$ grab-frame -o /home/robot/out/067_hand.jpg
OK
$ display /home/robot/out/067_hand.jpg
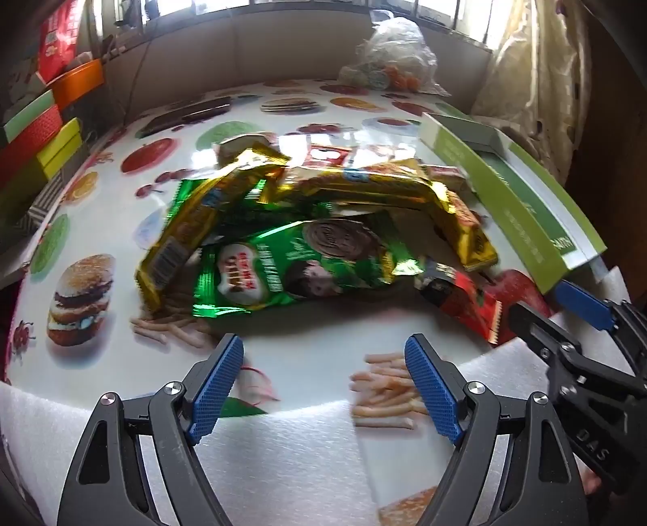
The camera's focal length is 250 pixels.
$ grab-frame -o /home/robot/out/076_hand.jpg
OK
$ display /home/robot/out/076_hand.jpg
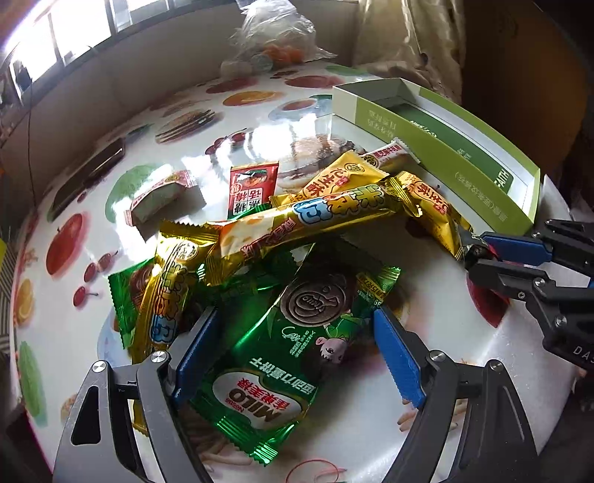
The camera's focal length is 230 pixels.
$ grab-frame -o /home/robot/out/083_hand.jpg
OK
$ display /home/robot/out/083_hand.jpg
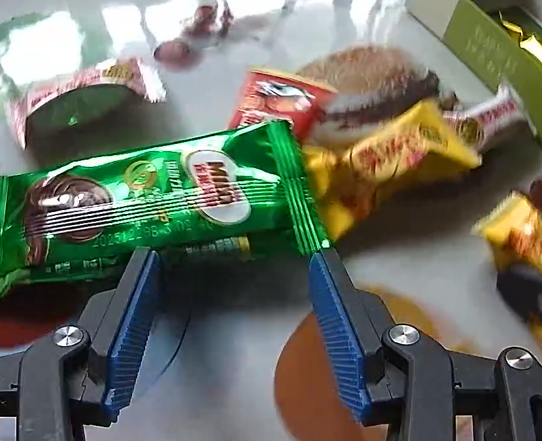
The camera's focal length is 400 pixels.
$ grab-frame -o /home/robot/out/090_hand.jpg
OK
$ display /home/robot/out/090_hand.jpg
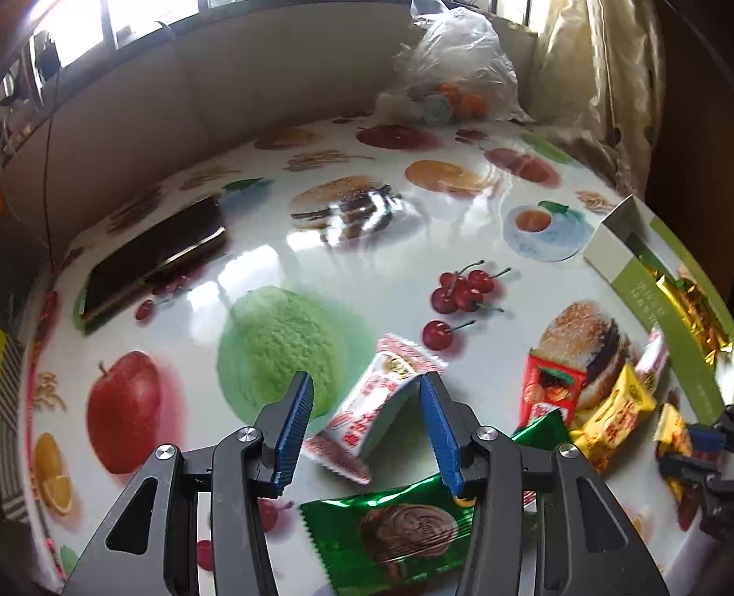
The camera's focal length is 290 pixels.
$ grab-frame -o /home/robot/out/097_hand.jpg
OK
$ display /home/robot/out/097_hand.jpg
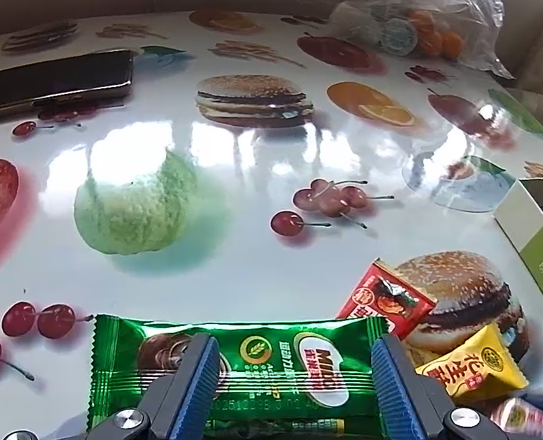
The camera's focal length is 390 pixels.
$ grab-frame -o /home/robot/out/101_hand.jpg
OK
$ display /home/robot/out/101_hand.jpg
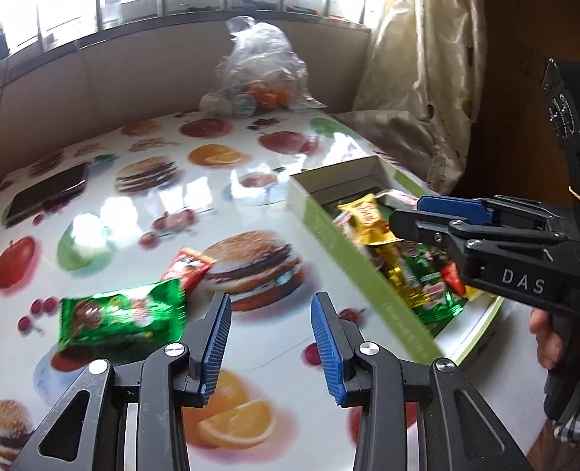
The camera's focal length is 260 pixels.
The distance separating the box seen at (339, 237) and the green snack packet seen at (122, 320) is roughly 193 mm.
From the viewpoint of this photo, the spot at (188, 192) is 296 mm away.
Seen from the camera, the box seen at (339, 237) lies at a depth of 228 mm.
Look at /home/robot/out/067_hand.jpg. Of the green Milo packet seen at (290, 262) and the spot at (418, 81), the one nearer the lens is the green Milo packet seen at (290, 262).
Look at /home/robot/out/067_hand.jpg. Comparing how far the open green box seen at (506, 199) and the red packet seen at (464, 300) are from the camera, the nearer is the red packet.
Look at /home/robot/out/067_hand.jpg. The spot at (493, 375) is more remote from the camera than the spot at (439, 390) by 32 mm.
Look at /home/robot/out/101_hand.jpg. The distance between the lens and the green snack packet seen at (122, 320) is 162 mm.
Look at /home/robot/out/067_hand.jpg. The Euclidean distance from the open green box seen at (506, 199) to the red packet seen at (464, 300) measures 119 mm.
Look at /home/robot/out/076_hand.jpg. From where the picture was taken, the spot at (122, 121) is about 334 mm away.
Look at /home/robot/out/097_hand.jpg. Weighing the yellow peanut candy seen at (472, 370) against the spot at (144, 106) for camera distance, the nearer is the yellow peanut candy seen at (472, 370).
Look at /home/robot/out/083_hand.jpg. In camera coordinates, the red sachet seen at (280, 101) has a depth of 160 mm.
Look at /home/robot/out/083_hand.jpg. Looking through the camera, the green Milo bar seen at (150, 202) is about 131 mm away.
